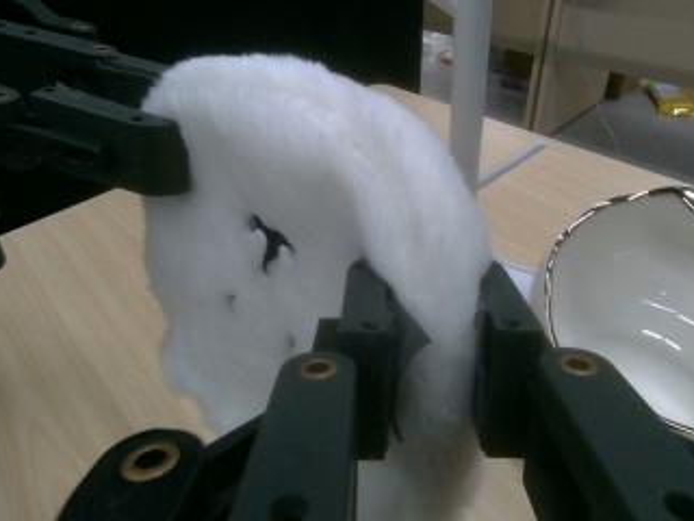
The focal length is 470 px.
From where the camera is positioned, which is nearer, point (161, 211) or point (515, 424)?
point (515, 424)

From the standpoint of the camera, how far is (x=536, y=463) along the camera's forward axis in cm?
7.2

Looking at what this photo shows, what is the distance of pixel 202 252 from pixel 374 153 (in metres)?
0.085

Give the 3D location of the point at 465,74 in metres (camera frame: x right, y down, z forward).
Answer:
(0.066, -0.103, 0.257)

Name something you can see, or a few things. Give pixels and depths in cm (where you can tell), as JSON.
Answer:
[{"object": "white plush toy", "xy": [313, 207], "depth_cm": 10.9}, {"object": "white post", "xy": [467, 90], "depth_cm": 26.2}, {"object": "glossy white bowl", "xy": [682, 315]}, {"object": "wooden table", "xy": [31, 370], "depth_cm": 33.0}]

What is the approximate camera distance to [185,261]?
167 millimetres

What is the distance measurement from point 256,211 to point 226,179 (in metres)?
0.012

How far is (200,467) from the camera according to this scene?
5.7cm

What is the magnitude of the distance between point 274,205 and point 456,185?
4.8cm

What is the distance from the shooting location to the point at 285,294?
140mm

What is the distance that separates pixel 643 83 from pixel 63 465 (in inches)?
98.21

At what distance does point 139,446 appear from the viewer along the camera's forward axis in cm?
5.9

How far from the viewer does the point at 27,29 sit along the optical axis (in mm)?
170

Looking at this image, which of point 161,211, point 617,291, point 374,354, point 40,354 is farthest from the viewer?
point 40,354

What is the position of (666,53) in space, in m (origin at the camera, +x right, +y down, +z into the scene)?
(0.939, -0.609, 1.312)

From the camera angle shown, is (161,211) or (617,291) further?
(617,291)

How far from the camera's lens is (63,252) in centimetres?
42.5

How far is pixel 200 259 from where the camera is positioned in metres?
0.161
